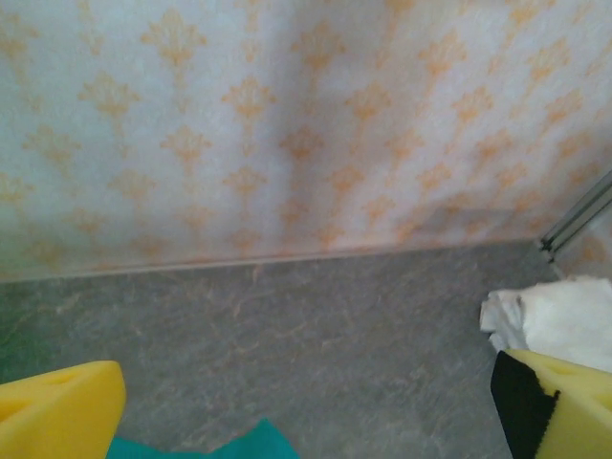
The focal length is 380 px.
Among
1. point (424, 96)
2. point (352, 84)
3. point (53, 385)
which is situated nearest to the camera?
point (53, 385)

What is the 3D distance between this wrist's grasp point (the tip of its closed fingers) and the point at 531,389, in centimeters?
5.0

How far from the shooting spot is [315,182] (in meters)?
0.534

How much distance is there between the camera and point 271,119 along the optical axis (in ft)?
1.445

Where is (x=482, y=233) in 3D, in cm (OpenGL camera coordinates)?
(35.0, -0.7, -72.4)

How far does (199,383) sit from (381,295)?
1.006 ft

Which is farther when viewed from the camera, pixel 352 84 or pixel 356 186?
pixel 356 186

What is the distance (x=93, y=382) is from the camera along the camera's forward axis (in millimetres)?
82

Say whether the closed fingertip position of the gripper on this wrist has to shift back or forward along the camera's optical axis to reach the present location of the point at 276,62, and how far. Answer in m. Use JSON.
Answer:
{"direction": "forward", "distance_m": 0.296}

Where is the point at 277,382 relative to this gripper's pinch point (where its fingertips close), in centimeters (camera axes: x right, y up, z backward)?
(-3.3, -17.0, -40.9)

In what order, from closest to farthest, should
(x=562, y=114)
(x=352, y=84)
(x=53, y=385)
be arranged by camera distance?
1. (x=53, y=385)
2. (x=352, y=84)
3. (x=562, y=114)

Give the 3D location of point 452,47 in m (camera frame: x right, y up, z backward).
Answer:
(0.167, 0.202, -0.412)

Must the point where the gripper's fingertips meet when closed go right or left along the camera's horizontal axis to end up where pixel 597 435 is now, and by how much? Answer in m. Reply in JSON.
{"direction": "right", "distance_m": 0.048}

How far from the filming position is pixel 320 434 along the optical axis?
1.541ft

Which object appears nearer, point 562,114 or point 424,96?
point 424,96

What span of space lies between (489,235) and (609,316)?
0.777ft

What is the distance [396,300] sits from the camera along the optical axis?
0.611 m

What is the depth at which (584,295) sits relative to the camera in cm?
55.3

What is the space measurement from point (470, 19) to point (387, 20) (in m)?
0.092

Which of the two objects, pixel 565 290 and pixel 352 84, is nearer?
pixel 352 84

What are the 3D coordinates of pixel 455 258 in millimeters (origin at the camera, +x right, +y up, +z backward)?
(282, -52, -686)

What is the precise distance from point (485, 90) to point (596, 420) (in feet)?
1.594

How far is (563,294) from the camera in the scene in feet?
1.795

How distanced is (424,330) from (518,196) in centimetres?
29.3

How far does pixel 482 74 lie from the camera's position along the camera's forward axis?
1.462ft

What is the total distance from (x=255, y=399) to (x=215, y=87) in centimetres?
38.2

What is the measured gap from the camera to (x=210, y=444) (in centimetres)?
44.6
